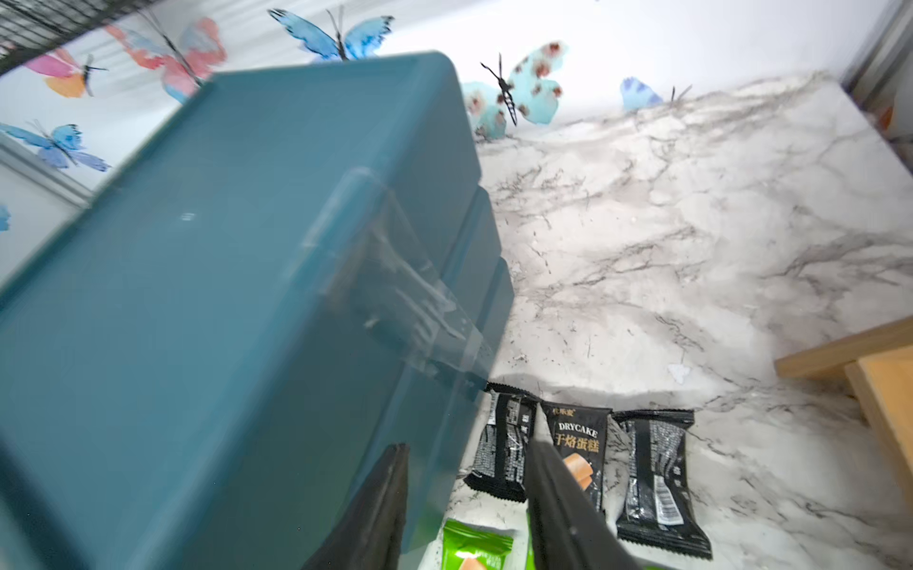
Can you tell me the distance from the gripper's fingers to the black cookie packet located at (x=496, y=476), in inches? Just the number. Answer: 7.0
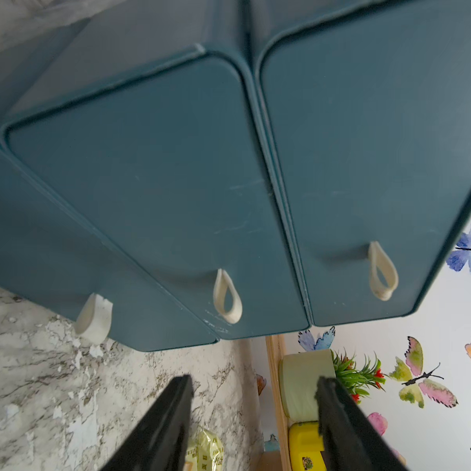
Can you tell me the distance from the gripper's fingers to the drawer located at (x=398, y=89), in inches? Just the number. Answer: 3.8
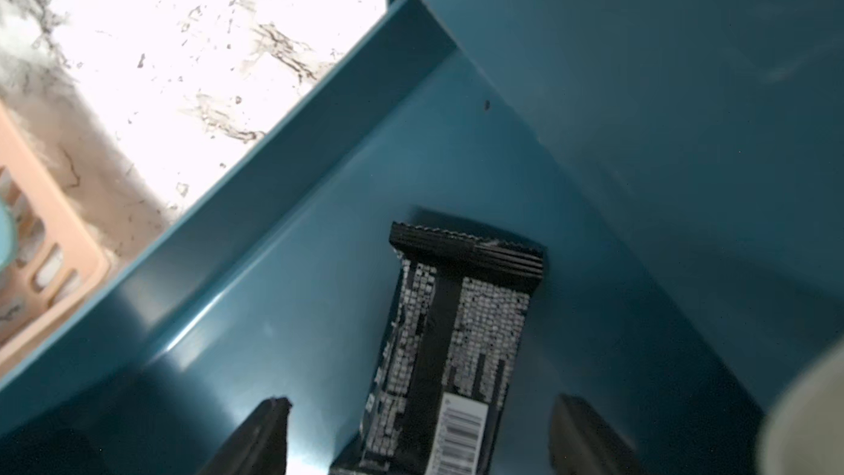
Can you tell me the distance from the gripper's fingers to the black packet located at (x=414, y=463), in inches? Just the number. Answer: 1.5
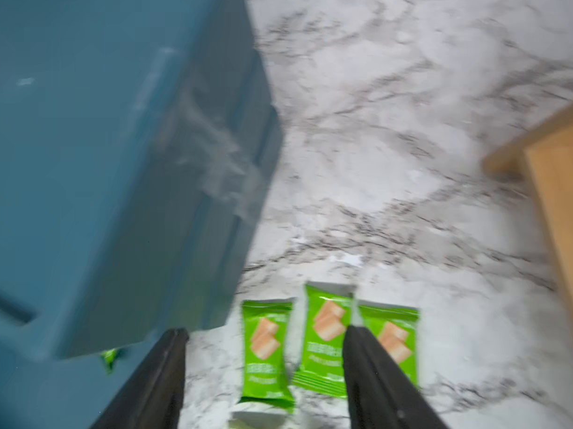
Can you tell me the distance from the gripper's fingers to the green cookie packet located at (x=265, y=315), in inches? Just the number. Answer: 8.7
